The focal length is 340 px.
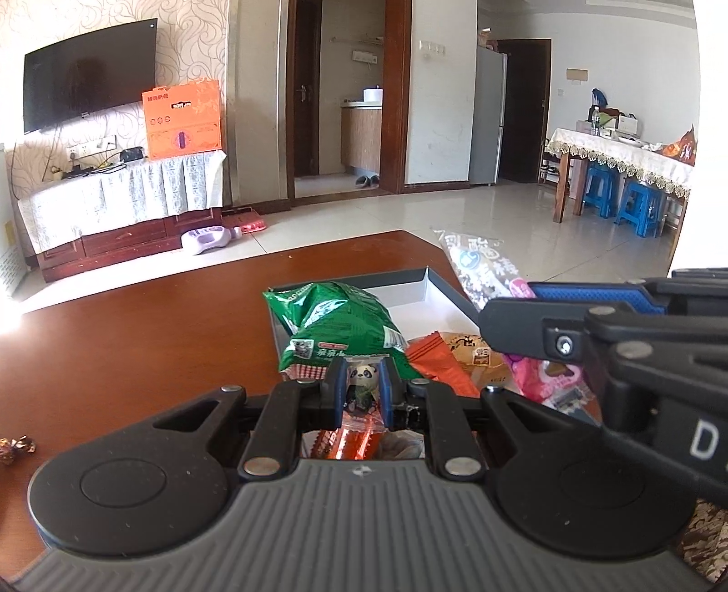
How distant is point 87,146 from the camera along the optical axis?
145.4cm

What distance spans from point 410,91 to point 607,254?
2002mm

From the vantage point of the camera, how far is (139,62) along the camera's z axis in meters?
1.350

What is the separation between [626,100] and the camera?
263.4 cm

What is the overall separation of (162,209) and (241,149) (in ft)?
2.398

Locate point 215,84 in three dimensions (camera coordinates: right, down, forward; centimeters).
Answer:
(-74.6, -100.8, 136.4)

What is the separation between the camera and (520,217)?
2475mm

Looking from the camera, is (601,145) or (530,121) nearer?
(601,145)

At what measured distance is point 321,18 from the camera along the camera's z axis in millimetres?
2859

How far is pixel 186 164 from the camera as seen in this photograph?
58.92 inches

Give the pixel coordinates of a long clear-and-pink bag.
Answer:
[484, 269]

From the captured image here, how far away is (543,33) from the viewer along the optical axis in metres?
3.173

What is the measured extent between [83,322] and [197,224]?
61.34 inches

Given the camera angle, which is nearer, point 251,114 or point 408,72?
point 251,114

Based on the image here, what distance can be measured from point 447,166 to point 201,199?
7.491 feet

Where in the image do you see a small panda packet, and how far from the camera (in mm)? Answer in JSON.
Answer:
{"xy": [362, 386], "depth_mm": 134}

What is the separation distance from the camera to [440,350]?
0.214 meters

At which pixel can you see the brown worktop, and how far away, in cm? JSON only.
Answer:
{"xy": [136, 328], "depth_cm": 31.2}

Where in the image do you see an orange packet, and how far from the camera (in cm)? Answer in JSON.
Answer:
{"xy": [437, 362], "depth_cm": 21.0}

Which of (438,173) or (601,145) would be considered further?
(438,173)

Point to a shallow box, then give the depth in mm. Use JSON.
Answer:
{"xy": [400, 274], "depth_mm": 356}

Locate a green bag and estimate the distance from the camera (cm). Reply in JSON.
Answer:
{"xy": [338, 325], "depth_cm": 21.3}

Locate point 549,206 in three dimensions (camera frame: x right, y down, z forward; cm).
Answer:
(183.5, -78.3, 293.7)
